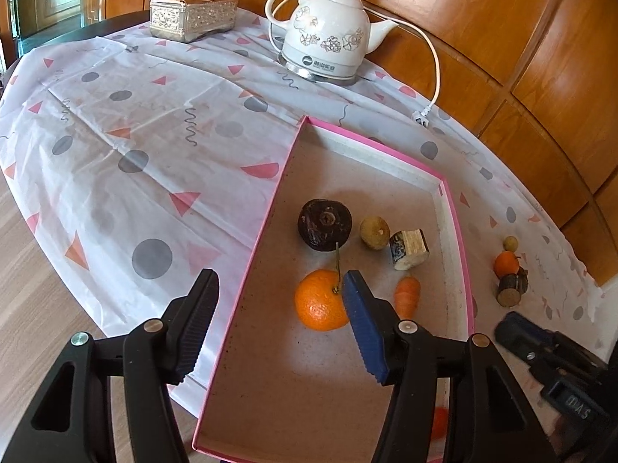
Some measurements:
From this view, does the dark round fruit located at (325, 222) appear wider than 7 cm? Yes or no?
no
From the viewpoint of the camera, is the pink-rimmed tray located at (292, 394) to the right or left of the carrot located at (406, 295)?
left
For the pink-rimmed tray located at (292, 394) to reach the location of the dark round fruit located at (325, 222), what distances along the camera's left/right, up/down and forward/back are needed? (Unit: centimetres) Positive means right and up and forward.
(+2.6, +10.5, +6.0)
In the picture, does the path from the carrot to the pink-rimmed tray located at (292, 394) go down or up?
down
